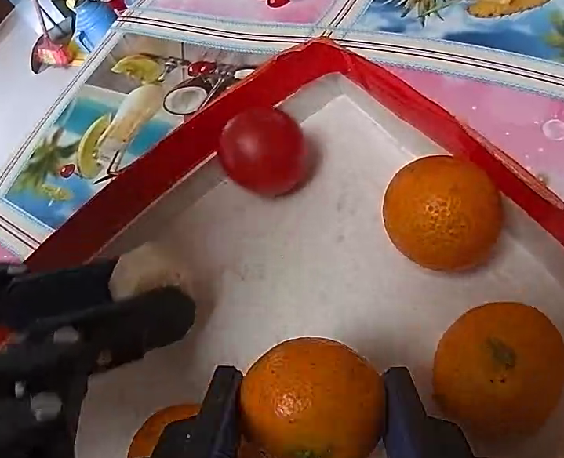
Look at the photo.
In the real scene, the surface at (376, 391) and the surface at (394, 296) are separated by 0.05 metres, point to point.
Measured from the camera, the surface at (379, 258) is 0.15 metres away.
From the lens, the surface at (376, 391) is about 0.10 metres away.
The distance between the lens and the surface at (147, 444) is 0.12 metres.
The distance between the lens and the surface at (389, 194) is 0.14 metres.
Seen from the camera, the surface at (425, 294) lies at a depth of 0.14 metres.
